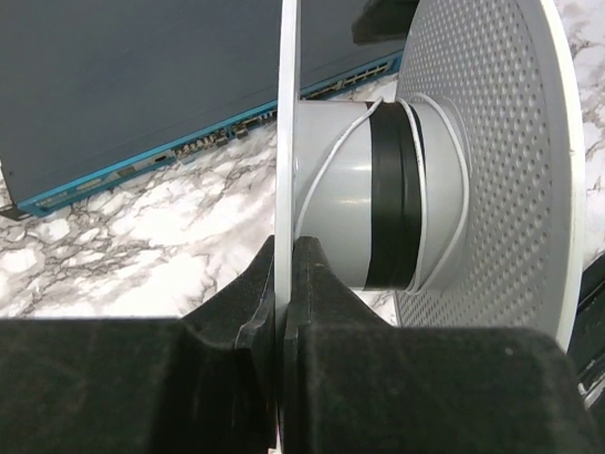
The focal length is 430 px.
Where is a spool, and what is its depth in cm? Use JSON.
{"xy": [483, 254], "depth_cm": 13.7}
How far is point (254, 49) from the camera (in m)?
0.466
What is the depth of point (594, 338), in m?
0.457
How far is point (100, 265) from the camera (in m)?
0.431
